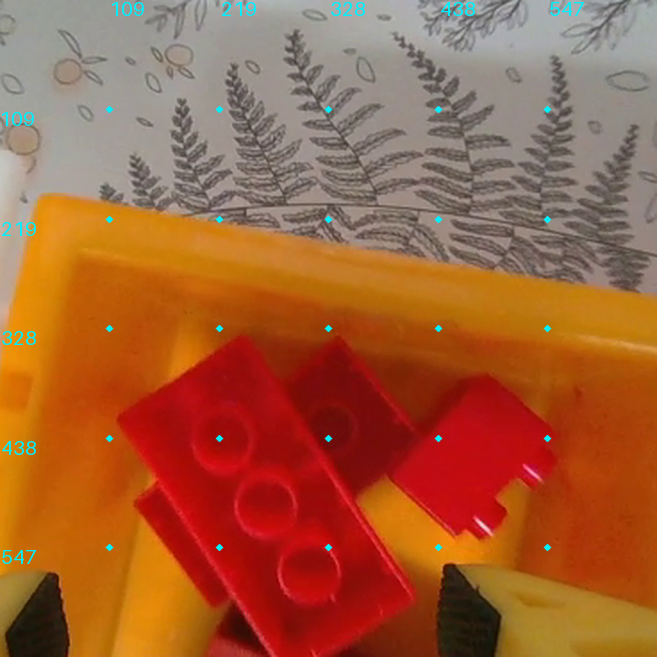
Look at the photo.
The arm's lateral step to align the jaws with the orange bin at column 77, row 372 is 31 millimetres to the left.
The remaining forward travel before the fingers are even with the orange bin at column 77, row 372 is 43 millimetres.
